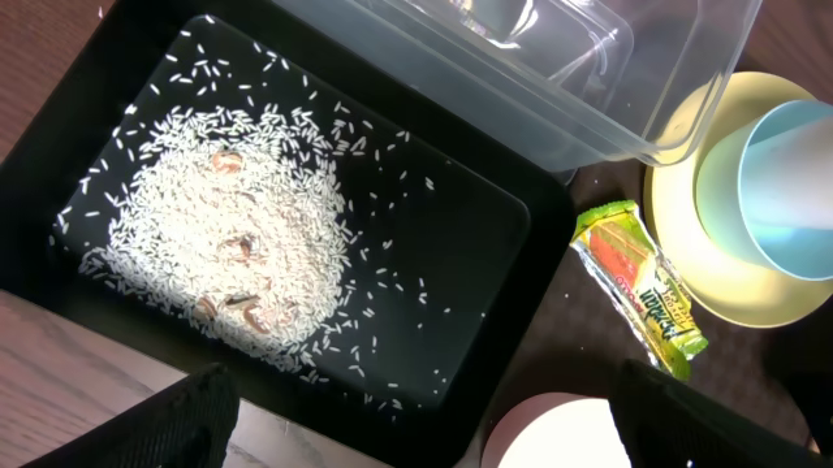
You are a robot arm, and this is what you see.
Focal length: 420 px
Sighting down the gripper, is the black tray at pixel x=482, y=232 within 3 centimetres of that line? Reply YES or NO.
NO
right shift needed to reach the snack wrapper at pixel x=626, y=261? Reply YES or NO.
YES
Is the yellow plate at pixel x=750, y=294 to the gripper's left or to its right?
right
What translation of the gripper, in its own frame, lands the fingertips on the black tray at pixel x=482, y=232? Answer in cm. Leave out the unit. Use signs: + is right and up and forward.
4.2, -5.0, 18.3
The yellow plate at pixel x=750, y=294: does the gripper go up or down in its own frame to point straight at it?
down
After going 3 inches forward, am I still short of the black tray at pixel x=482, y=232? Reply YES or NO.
YES
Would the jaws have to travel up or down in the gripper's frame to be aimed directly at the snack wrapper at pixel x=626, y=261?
down
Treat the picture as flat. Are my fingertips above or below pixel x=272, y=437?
above
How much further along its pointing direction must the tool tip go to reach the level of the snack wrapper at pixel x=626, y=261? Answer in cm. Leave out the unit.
18.6
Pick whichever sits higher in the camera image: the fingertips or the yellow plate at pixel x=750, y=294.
the yellow plate at pixel x=750, y=294
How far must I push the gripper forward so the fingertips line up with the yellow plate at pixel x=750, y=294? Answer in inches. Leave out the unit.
7.7
